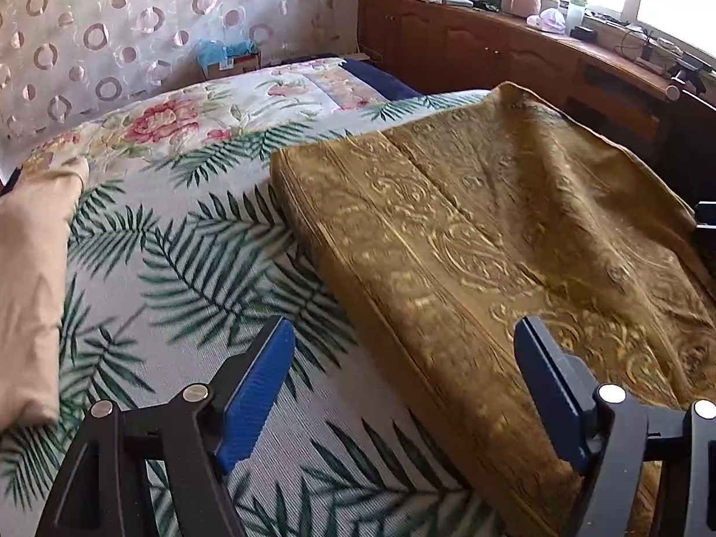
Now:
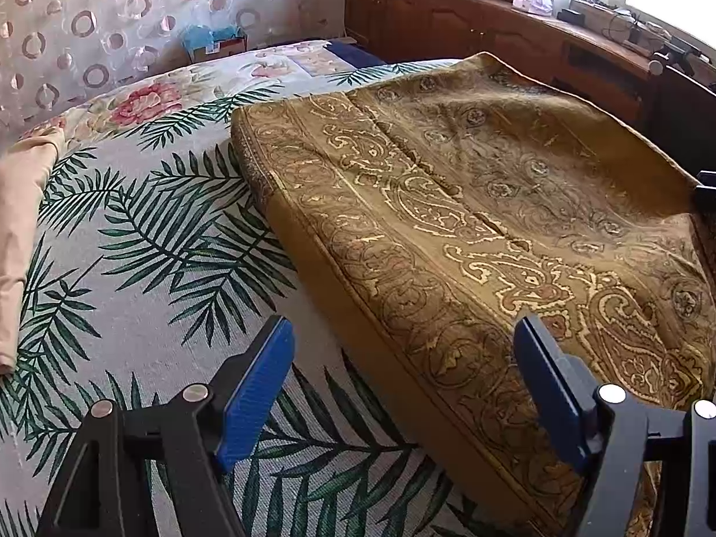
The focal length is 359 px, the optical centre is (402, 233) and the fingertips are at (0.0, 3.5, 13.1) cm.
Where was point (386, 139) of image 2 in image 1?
[427, 181]
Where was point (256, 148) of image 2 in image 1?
[300, 197]
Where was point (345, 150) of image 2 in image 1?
[388, 194]
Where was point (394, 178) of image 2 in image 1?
[438, 226]
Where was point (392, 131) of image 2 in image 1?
[432, 174]
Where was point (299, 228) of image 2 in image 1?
[354, 291]
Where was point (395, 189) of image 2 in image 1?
[441, 237]
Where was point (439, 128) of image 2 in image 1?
[474, 172]
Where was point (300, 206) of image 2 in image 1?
[352, 267]
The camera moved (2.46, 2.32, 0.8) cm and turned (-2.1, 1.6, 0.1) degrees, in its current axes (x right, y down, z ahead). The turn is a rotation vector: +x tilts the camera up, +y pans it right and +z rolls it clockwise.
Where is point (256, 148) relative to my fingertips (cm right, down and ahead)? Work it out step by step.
Match in image 1: (300, 197)
Lens distortion: too large to triangulate
Estimated depth ≈ 21.4 cm
Right of the camera ≈ -9.5 cm
Down from the camera ≈ -5.5 cm
From the fingertips = (right, down, depth) - fingertips = (-9.5, -5.5, 21.4) - (0.0, 3.5, 13.1) = (-9.5, -9.0, 8.3) cm
Is that point where the fingertips would close? no
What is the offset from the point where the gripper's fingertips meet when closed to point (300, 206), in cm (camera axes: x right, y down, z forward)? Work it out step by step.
Match in image 1: (352, 267)
Lens distortion: too large to triangulate
Estimated depth ≈ 17.8 cm
Right of the camera ≈ -5.3 cm
Down from the camera ≈ -1.4 cm
From the fingertips = (right, down, depth) - fingertips = (-5.3, -1.4, 17.8) - (0.0, 3.5, 13.1) = (-5.3, -4.9, 4.7) cm
Is that point where the fingertips would close? no
